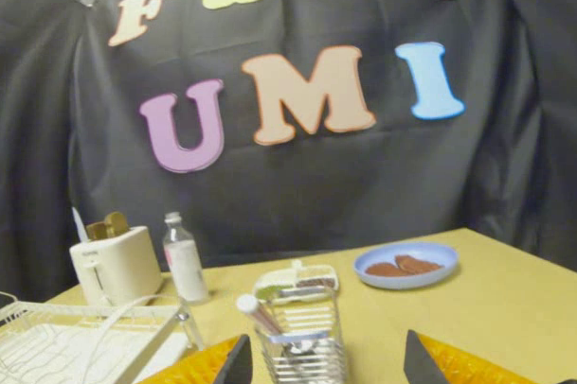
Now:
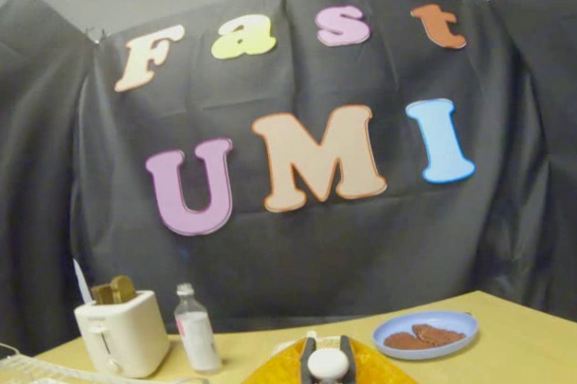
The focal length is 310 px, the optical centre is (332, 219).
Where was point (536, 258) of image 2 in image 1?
[526, 200]
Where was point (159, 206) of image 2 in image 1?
[153, 147]
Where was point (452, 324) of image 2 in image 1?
[433, 257]
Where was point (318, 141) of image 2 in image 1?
[307, 78]
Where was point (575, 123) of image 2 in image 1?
[569, 73]
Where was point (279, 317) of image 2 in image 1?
[268, 251]
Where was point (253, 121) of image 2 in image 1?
[243, 62]
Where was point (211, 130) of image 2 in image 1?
[202, 73]
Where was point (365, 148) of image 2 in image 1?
[354, 84]
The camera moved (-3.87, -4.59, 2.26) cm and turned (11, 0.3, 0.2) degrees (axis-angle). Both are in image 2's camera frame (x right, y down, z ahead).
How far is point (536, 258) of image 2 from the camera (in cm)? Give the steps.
Match in image 1: (526, 200)
Lens distortion: too large to triangulate
Estimated depth ≈ 84.4 cm
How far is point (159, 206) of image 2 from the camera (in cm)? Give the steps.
Match in image 1: (153, 147)
Lens distortion: too large to triangulate
Estimated depth ≈ 87.3 cm
